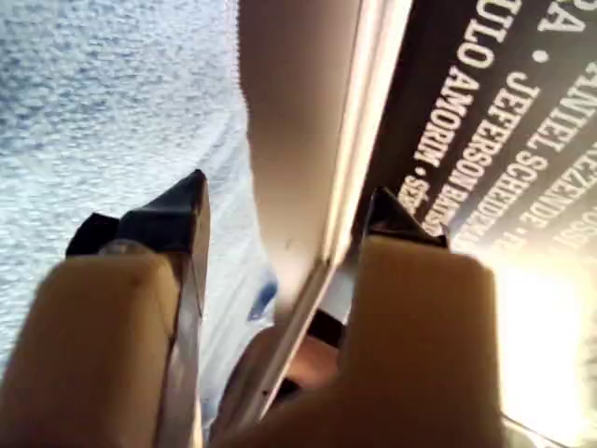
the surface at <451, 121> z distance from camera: 46 centimeters
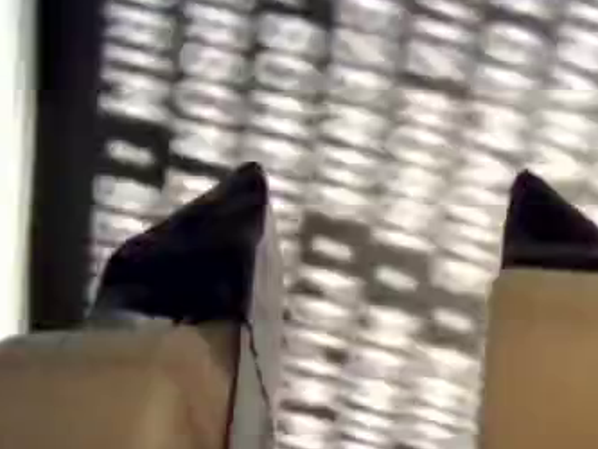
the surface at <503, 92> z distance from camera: 56 centimeters
